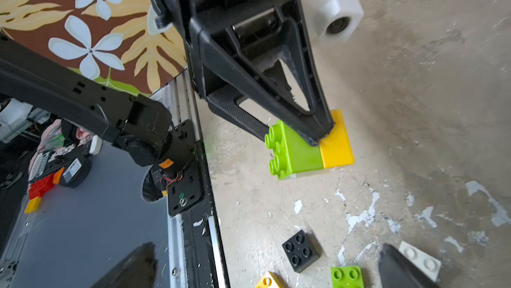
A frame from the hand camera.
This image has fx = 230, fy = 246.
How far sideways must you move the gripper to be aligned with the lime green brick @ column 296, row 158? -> Roughly 1.8 centimeters right.
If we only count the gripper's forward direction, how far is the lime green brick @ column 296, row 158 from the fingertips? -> Approx. 4.4 centimeters.
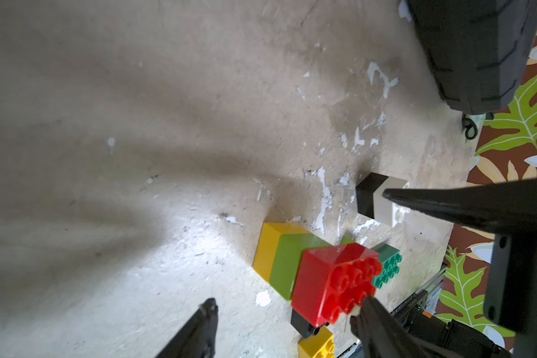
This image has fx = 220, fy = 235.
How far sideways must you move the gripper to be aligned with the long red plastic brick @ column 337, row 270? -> Roughly 2.3 centimeters right.
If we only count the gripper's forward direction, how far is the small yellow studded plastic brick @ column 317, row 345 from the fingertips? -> Approx. 6.4 centimeters.
